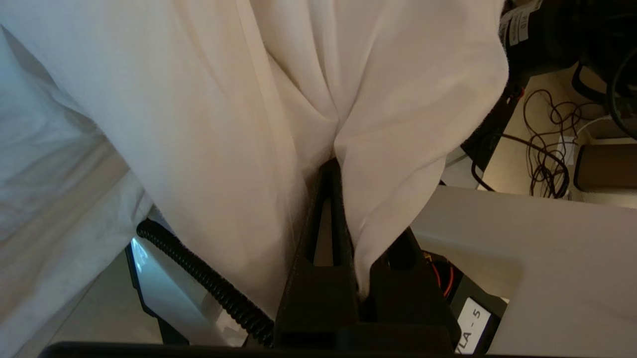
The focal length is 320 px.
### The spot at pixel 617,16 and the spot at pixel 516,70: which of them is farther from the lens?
The spot at pixel 516,70

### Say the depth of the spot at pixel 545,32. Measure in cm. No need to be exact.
Approximately 33 centimeters

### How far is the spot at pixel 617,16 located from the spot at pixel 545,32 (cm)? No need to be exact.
Approximately 6 centimeters

